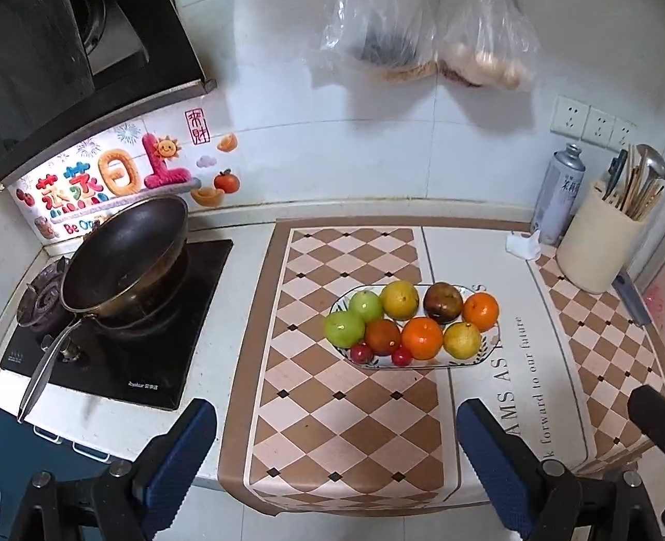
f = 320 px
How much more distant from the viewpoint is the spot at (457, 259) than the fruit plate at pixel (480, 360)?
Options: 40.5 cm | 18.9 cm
18.9 cm
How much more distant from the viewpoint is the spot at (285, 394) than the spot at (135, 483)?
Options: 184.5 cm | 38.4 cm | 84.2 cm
38.4 cm
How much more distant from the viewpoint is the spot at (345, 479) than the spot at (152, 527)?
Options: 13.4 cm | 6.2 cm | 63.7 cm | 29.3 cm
29.3 cm
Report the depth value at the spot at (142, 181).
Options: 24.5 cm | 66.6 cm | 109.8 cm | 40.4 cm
66.6 cm
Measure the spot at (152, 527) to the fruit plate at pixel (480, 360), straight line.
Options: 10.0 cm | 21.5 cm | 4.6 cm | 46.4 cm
46.4 cm
